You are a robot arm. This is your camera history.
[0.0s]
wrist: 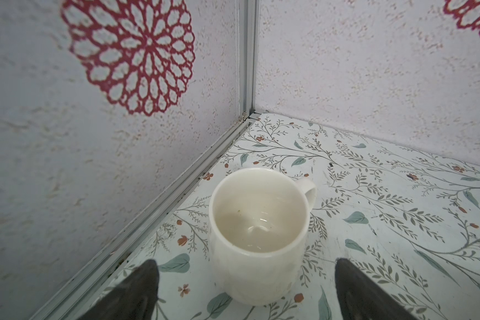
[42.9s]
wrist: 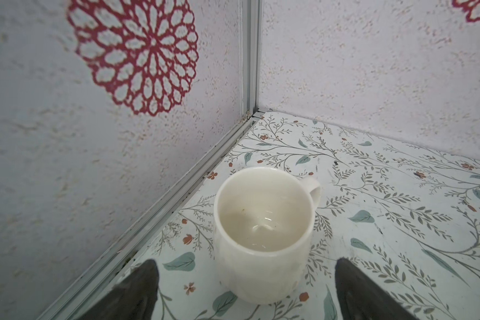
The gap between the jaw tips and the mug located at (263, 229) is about 0.13 meters.
